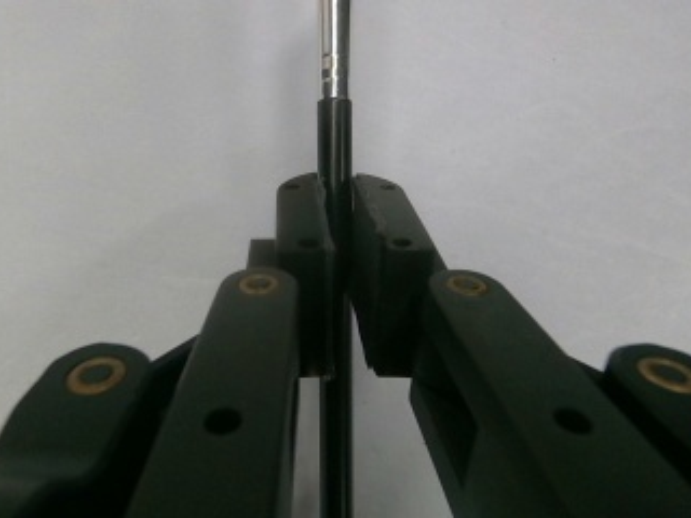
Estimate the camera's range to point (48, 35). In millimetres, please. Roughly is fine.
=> about 120 mm
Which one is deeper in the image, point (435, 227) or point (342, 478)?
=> point (435, 227)
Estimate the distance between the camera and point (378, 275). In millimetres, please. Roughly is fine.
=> about 84 mm
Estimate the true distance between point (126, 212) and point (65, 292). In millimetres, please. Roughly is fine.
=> about 25 mm
